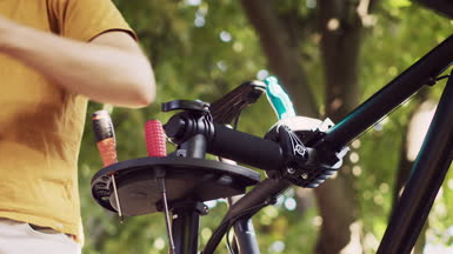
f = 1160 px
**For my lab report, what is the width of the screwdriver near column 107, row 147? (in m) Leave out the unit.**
0.03

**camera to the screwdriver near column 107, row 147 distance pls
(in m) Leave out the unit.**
1.93

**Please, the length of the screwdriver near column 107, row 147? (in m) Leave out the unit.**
0.19

